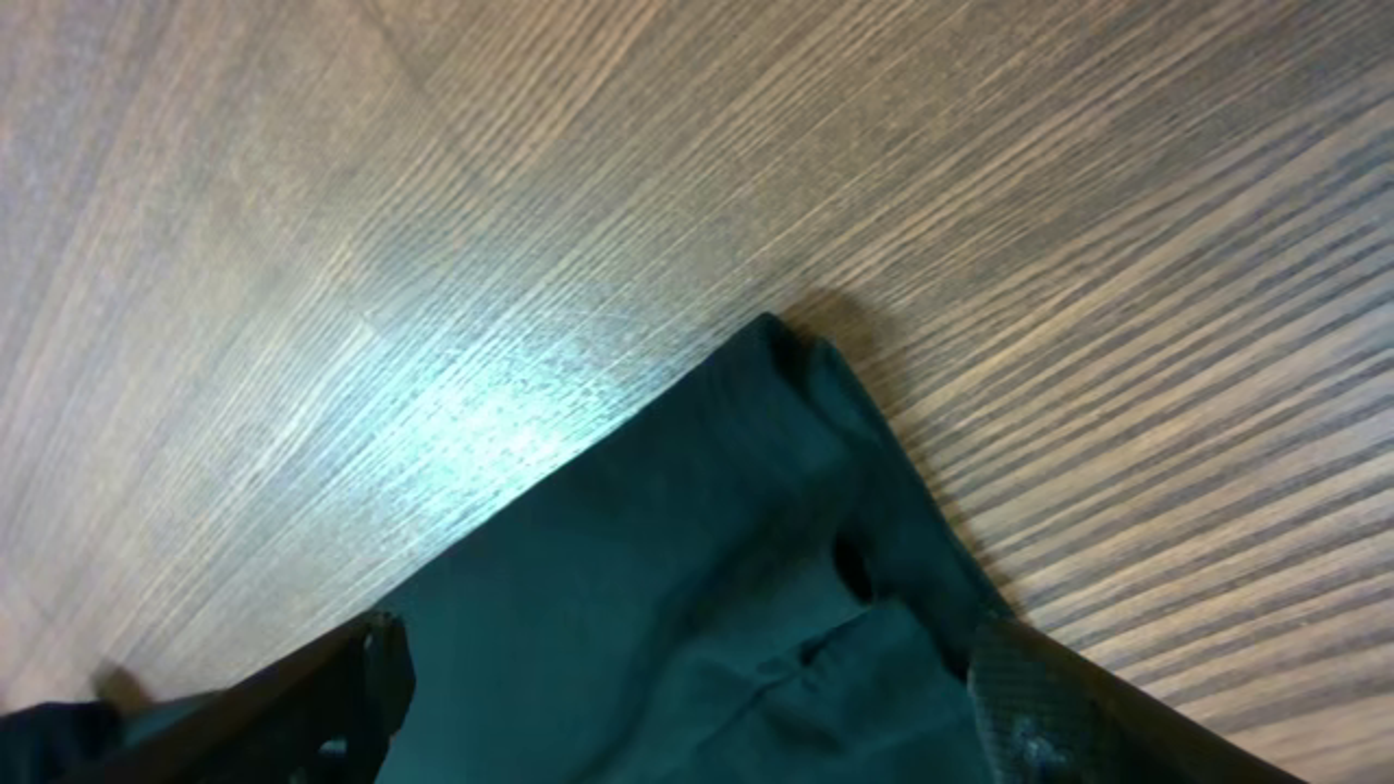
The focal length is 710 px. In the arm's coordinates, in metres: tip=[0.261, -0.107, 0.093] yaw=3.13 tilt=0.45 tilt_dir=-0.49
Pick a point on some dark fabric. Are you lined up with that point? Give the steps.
Dark fabric: pixel (700, 619)
Going straight down, the gripper lands at: (843, 445)
Offset right in the image ~ -0.040 m
Offset up in the image ~ -0.060 m
Image right, in the arm's axes = (cos(yaw), sin(yaw)) = (cos(3.13), sin(3.13)) = (-1.000, 0.012)
Image up, in the arm's axes = (-sin(yaw), cos(yaw)) = (-0.012, -1.000)
Move = offset right * image right + offset up * image up = -0.040 * (-1.000, 0.012) + (-0.060) * (-0.012, -1.000) = (0.041, 0.060) m
Target = tip + move = (0.261, -0.107) + (0.041, 0.060) = (0.302, -0.047) m
Length of the move = sqrt(0.041**2 + 0.060**2) = 0.073 m
Lined up (within 0.02 m)? 0.073 >= 0.02, so no
